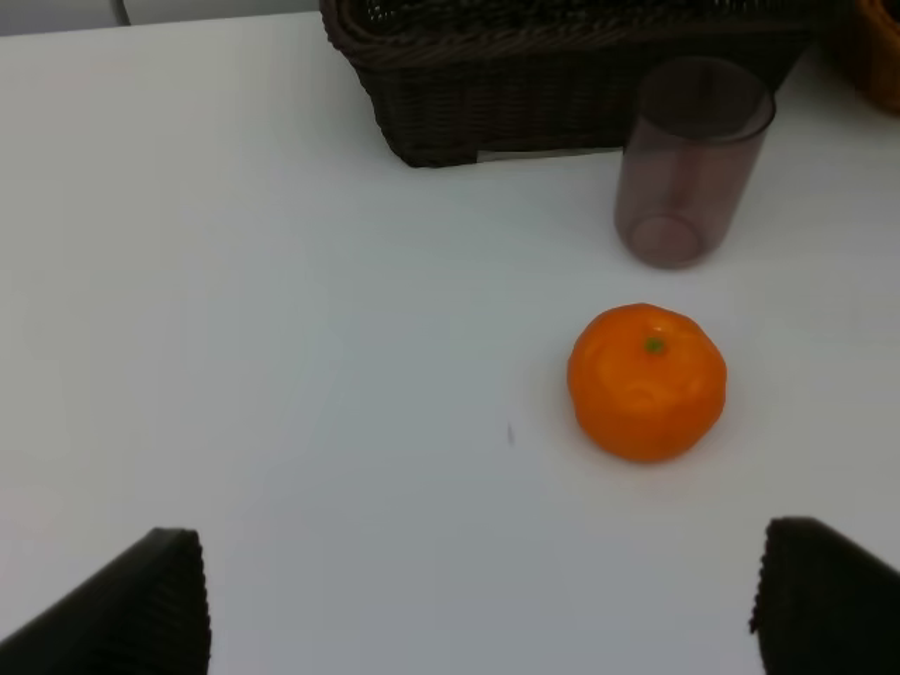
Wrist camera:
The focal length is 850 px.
Input: The orange width? [mm] Roughly is fine. Return JSON.
Output: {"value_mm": 74}
Input: Please work out how wide the cup is. [mm] Roughly is fine. Return JSON.
Output: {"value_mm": 66}
Input: Along whichever side is longest, how long is the cup? [mm] Roughly is fine. Return JSON.
Output: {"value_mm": 114}
Input: If I'm looking through this camera, how far away is the cup? [mm] Roughly is fine. Return JSON.
Output: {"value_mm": 431}
